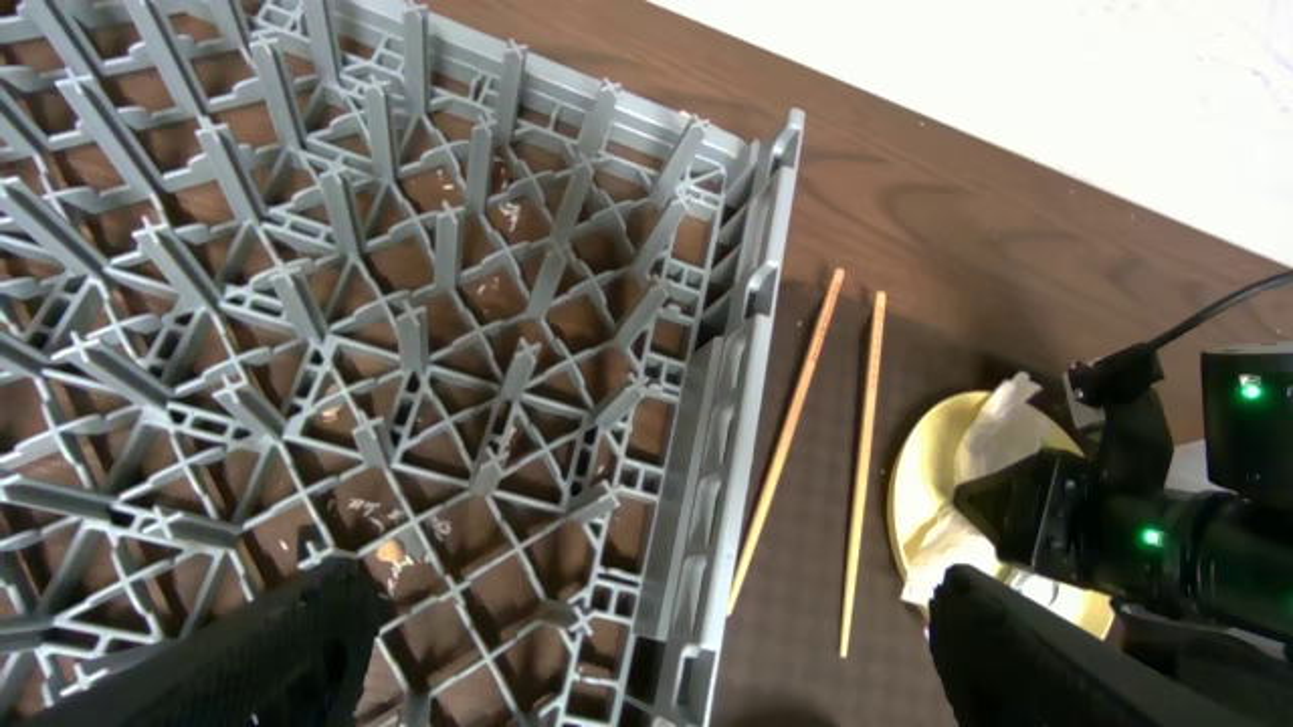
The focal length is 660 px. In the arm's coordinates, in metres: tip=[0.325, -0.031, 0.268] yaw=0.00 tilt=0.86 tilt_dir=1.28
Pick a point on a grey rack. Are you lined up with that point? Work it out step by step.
Grey rack: pixel (415, 350)
Where the gripper would land, going straight down: (478, 603)
Gap right in the picture ≈ -0.045 m
Gap up in the picture ≈ 0.115 m
Picture right, in the arm's axes = (cos(yaw), sin(yaw)) = (cos(0.00), sin(0.00)) = (1.000, 0.000)
Picture up, in the arm's axes = (-sin(yaw), cos(yaw)) = (0.000, 1.000)
Move = gap right × picture right + gap up × picture up = -0.045 × (1.000, 0.000) + 0.115 × (0.000, 1.000) = (-0.045, 0.115) m
New position = tip + move = (0.325, -0.031) + (-0.045, 0.115) = (0.280, 0.084) m
Distance to move = √((-0.045)² + 0.115²) = 0.123 m
Lined up (within 0.02 m)? 0.123 ≥ 0.02, so no
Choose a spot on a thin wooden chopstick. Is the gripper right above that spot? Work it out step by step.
Thin wooden chopstick: pixel (837, 279)
Where the gripper would land, going straight down: (478, 603)
Gap right in the picture ≈ 0.223 m
Gap up in the picture ≈ 0.215 m
Picture right, in the arm's axes = (cos(yaw), sin(yaw)) = (cos(0.00), sin(0.00)) = (1.000, 0.000)
Picture up, in the arm's axes = (-sin(yaw), cos(yaw)) = (0.000, 1.000)
Move = gap right × picture right + gap up × picture up = 0.223 × (1.000, 0.000) + 0.215 × (0.000, 1.000) = (0.223, 0.215) m
New position = tip + move = (0.325, -0.031) + (0.223, 0.215) = (0.548, 0.184) m
Distance to move = √(0.223² + 0.215²) = 0.310 m
Lined up (within 0.02 m)? 0.310 ≥ 0.02, so no
